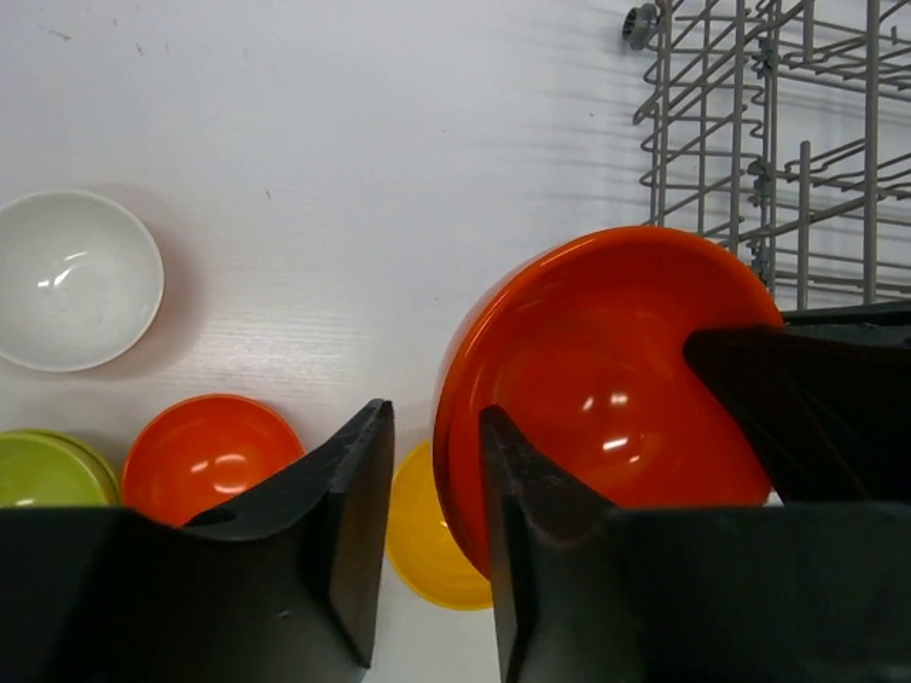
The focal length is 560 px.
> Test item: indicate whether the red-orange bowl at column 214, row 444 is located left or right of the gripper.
left
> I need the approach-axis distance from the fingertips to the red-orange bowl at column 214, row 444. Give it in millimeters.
104 millimetres
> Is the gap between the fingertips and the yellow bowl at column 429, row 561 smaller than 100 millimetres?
no
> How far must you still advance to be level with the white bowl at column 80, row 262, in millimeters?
208 millimetres
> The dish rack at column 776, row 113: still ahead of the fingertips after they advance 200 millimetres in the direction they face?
yes
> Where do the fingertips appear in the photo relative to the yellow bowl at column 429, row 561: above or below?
above
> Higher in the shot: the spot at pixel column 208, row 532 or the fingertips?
the fingertips
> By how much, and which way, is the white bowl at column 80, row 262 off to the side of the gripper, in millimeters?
257 millimetres to the left
